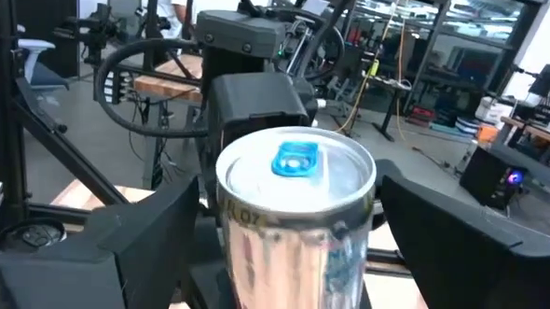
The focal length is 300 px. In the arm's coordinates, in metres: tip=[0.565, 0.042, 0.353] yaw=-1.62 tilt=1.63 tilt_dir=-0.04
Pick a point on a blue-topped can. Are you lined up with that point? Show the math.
Blue-topped can: at (295, 172)
Where the gripper would land if lowered straight down: (297, 189)
Offset right in the image ≈ -0.004 m
Offset up in the image ≈ -0.006 m (measured parallel to the ground, though from here the point appears above the landing spot)
Image right, in the arm's axes = (cos(yaw), sin(yaw)) = (cos(-1.62), sin(-1.62)) = (-0.049, -0.999)
Image up, in the arm's axes = (-sin(yaw), cos(yaw)) = (0.999, -0.049)
Move = offset right × image right + offset up × image up = -0.004 × (-0.049, -0.999) + (-0.006) × (0.999, -0.049) = (-0.006, 0.004) m
Goal = tip + move = (0.565, 0.042) + (-0.006, 0.004) = (0.559, 0.046) m
Distance to move = √((-0.006)² + 0.004²) = 0.007 m
Lined up (within 0.02 m)? 0.007 < 0.02, so yes
